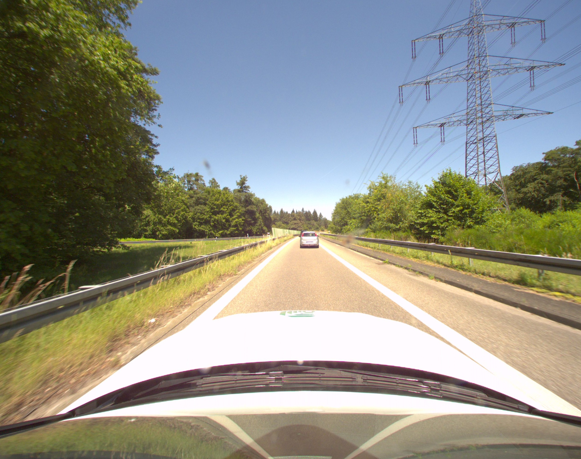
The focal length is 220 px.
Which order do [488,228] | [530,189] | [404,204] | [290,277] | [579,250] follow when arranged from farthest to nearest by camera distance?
[530,189] → [404,204] → [488,228] → [579,250] → [290,277]

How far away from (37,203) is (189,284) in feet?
16.6

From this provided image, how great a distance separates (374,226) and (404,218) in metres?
7.12

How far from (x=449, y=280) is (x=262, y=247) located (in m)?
11.8

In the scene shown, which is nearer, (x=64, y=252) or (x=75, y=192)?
(x=64, y=252)

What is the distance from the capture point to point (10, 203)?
17.1ft

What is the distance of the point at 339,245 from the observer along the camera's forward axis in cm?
2129

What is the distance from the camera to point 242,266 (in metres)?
9.08

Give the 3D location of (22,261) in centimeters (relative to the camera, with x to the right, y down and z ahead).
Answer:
(-725, 88, 580)

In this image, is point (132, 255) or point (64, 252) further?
point (132, 255)

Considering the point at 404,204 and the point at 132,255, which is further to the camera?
the point at 404,204

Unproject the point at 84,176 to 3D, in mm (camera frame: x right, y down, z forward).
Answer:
(-6376, -1559, 6595)

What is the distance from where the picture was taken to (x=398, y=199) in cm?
2537

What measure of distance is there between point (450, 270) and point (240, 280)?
22.0ft

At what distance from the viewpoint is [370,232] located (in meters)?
32.8

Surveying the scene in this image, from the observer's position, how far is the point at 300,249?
1815cm

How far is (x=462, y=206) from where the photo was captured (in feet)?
57.8

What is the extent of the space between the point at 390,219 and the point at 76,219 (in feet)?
87.9

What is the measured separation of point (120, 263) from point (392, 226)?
84.5ft

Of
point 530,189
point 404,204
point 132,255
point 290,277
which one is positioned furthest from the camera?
point 530,189

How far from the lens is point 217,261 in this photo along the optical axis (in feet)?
28.0

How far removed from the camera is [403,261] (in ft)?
30.7

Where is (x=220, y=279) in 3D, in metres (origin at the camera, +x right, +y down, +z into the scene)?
(-2.29, 1.55, 6.67)
